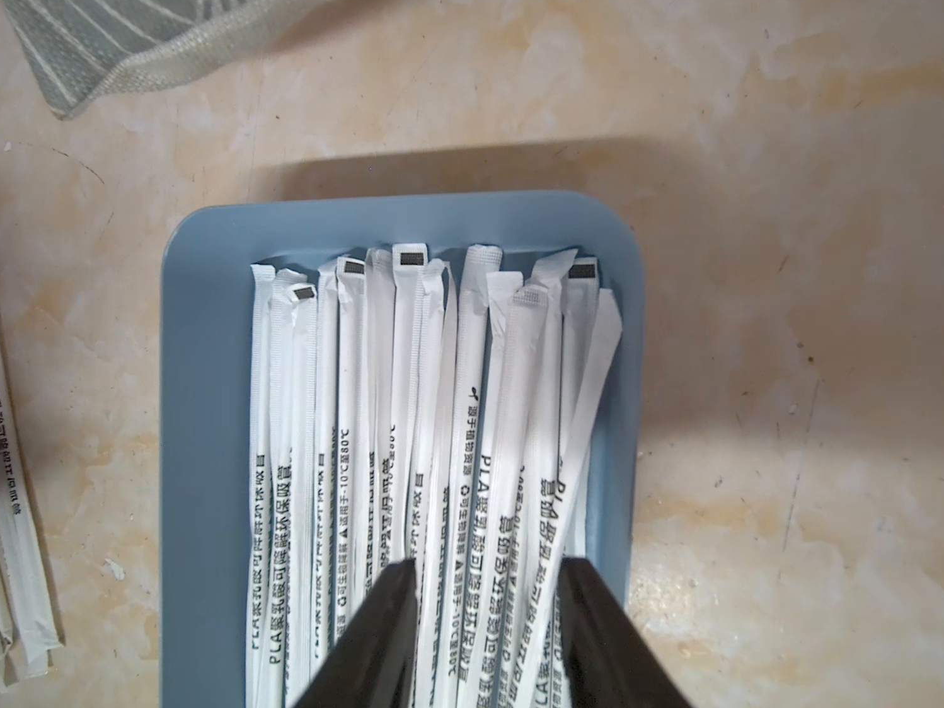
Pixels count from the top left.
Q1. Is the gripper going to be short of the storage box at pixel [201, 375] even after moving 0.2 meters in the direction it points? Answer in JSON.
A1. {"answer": false}

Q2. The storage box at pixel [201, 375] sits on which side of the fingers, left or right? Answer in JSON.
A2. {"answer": "left"}

